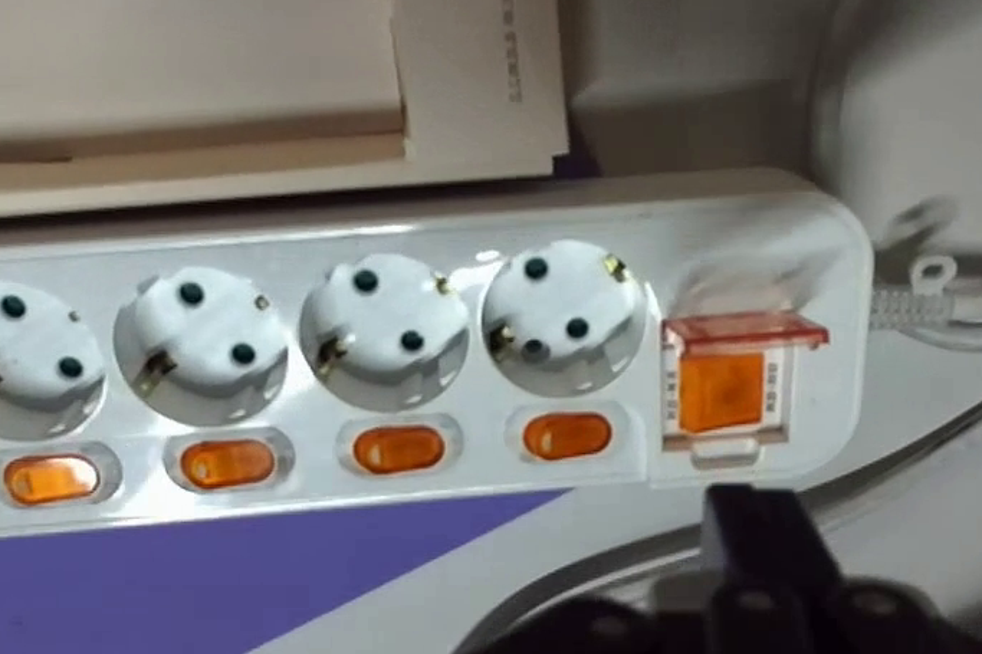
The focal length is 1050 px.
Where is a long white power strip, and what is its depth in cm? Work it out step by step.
Location: (584, 332)
Edge pixels: (243, 218), (265, 511)
Size in pixels = sqrt((265 - 243)^2 + (511 - 218)^2) = 294 px
Real size ≈ 7.4 cm
Distance = focal length * real size / size in pixels = 1050 * 7.4 / 294 = 26.4 cm
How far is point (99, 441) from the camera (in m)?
0.256
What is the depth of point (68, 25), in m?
0.248
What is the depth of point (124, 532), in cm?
30.6
